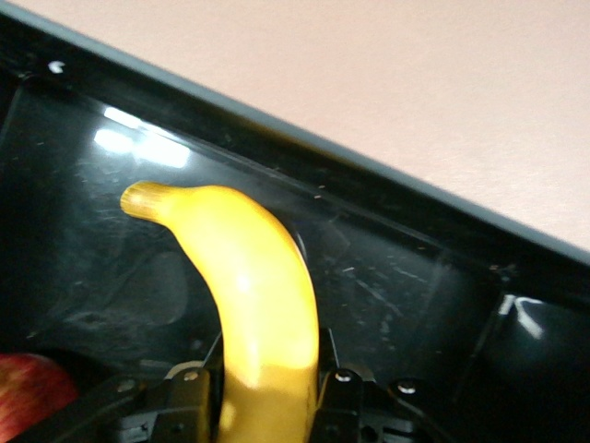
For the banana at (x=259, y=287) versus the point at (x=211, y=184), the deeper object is the point at (x=211, y=184).
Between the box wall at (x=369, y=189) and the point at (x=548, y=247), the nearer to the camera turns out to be the point at (x=548, y=247).
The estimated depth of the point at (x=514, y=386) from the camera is 170mm.
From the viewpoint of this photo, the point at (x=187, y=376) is 117mm away.
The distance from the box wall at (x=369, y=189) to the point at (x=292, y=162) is 37mm.
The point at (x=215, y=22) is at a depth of 195mm.
